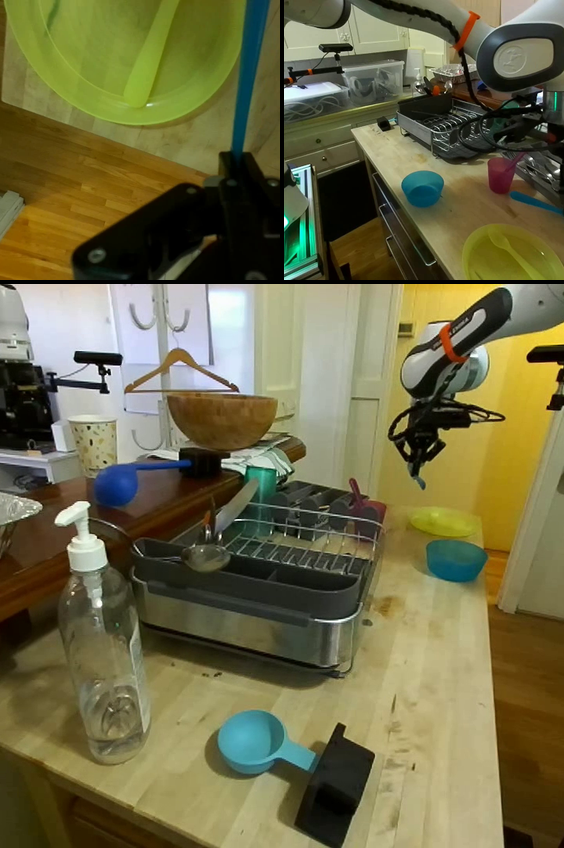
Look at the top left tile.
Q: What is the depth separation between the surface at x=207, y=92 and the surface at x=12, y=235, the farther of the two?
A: About 1.583 m
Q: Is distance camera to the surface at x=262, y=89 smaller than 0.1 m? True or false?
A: False
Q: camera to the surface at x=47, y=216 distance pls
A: About 1.696 m
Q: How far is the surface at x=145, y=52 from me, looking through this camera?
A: About 0.241 m
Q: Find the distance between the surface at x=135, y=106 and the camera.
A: About 0.271 m
